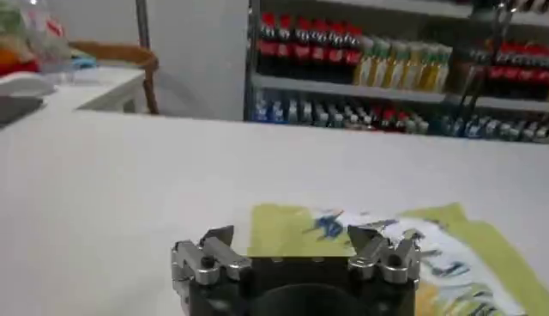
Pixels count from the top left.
1. What's the range from the camera to the T-shirt at (x=292, y=230)?
A) 50.3 cm
B) 26.6 cm
B
2. Which is farther out, the spot at pixel (x=149, y=175) or the spot at pixel (x=290, y=208)?
A) the spot at pixel (x=290, y=208)
B) the spot at pixel (x=149, y=175)
B
3. Say the depth of the spot at pixel (x=289, y=246).
A) 17.1 cm
B) 25.6 cm
B
4. The spot at pixel (x=149, y=175) and the spot at pixel (x=289, y=246): distance?
A) 10.3 cm
B) 21.4 cm
B
